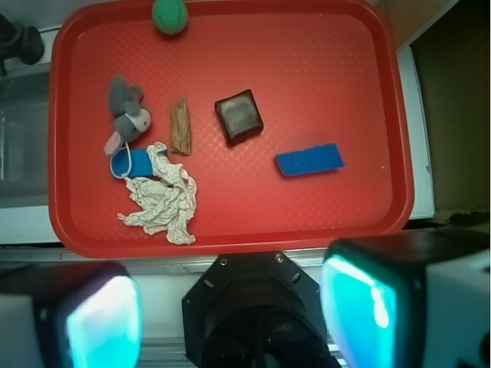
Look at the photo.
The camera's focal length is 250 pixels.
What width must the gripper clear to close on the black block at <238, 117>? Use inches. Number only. 1.8
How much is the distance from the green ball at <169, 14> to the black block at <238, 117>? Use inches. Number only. 5.7
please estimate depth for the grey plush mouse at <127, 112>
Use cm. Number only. 27.6
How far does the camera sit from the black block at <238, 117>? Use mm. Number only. 283
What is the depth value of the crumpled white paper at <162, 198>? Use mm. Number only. 287
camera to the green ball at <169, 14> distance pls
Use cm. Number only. 28.2
